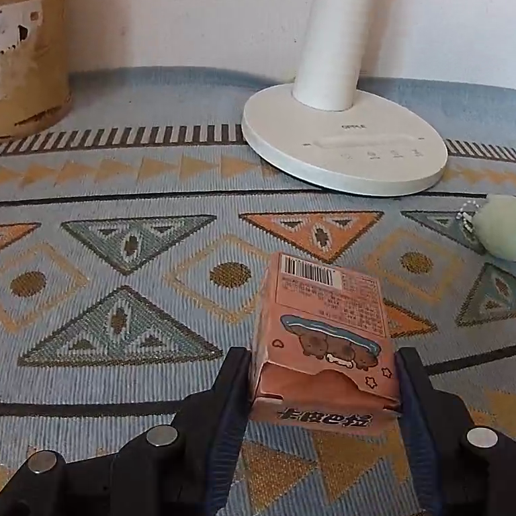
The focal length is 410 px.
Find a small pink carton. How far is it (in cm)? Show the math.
Pixel: (322, 344)
Opposite edges: (256, 334), (394, 355)
Size in the image = √((394 - 256)² + (355 - 334)²) = 140 px
True size ≈ 3.9 cm
Distance = focal length · true size / size in the image = 410 · 3.9 / 140 = 11.4 cm
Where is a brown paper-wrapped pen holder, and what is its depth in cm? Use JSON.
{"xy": [12, 25], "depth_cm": 18.3}
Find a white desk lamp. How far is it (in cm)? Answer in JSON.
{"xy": [332, 135], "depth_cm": 27.6}
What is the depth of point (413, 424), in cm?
9.2
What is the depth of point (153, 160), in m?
0.24
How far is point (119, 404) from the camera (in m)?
0.13
